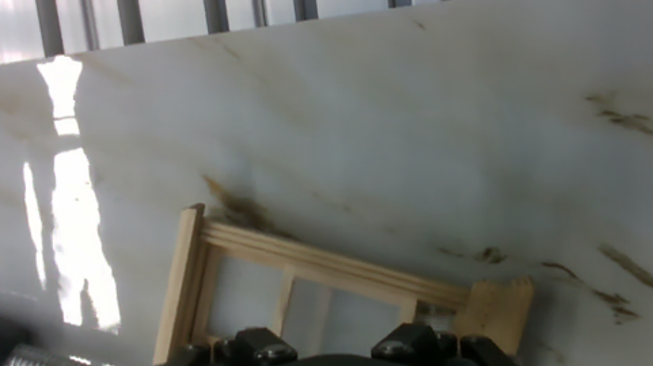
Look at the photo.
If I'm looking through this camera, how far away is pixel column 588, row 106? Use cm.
About 24.0 centimeters

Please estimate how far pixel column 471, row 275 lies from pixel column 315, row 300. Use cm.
About 6.9 centimeters

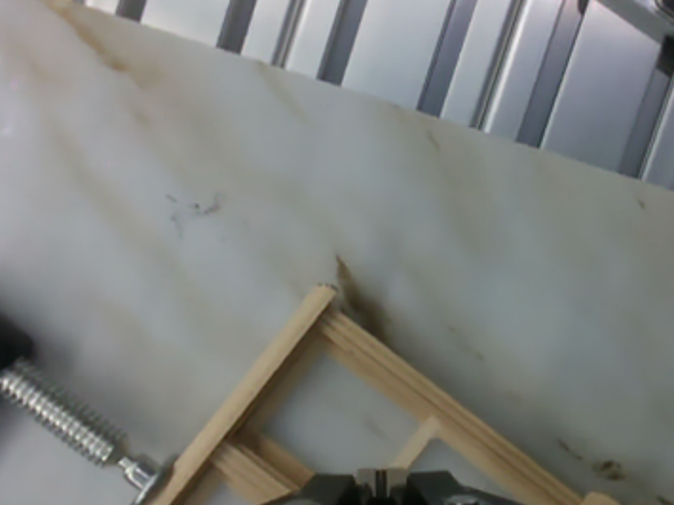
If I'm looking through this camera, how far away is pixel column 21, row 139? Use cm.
About 33.8 centimeters

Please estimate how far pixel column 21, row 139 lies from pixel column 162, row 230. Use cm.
About 6.4 centimeters

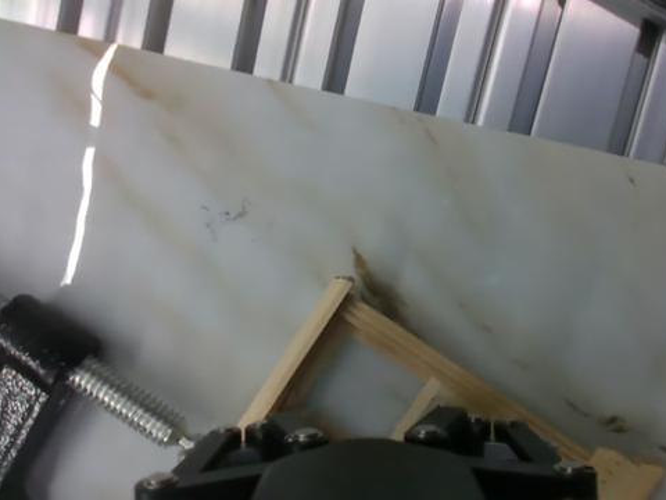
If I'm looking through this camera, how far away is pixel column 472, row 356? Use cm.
About 26.4 centimeters

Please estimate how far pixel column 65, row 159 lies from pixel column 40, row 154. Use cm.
About 1.2 centimeters

